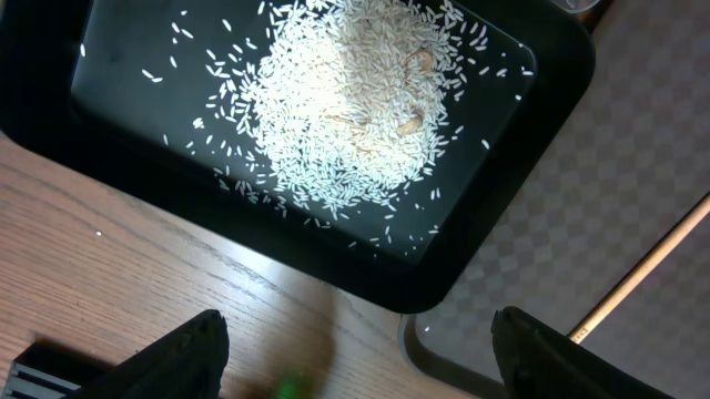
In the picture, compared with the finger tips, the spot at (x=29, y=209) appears higher.
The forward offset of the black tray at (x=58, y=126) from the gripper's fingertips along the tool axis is 6 inches.
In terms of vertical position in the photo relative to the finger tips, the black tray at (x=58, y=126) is further up.
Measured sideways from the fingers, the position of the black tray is 7 inches left.
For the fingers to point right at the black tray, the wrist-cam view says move up.
